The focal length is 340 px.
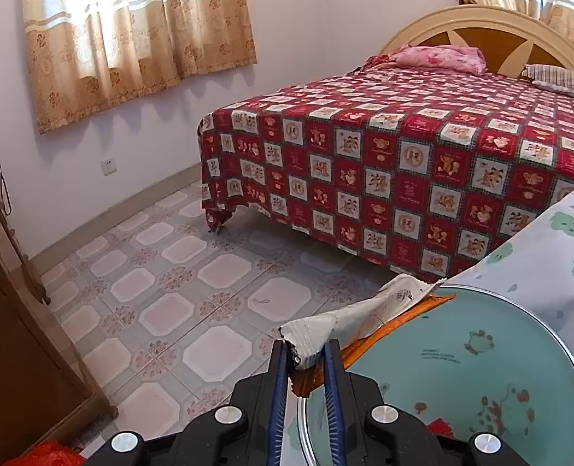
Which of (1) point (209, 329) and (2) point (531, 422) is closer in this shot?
(2) point (531, 422)

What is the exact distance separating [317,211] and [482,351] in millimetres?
853

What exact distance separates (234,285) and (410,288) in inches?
44.38

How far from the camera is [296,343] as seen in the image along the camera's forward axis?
11.1 cm

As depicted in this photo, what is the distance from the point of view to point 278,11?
2274mm

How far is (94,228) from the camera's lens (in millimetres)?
1769

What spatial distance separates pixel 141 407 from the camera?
82.5cm

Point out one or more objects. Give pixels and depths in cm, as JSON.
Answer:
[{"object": "teal enamel basin", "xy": [495, 352], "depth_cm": 26.1}, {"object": "bed", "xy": [413, 154], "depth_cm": 76.9}]

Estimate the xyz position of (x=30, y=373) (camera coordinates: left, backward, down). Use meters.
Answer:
(0.627, -0.584, 0.312)

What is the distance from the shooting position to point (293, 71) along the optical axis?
2609 mm

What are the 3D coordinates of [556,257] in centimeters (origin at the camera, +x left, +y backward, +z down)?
(-28.5, -27.5, 1.8)

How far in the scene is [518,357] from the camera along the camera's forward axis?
237mm

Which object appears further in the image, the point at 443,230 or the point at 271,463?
the point at 443,230

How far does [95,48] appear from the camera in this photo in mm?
1378

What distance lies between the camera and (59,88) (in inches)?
51.92

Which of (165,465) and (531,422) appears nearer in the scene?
(165,465)

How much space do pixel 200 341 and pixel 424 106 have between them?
3.317 ft

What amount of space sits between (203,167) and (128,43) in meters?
0.943
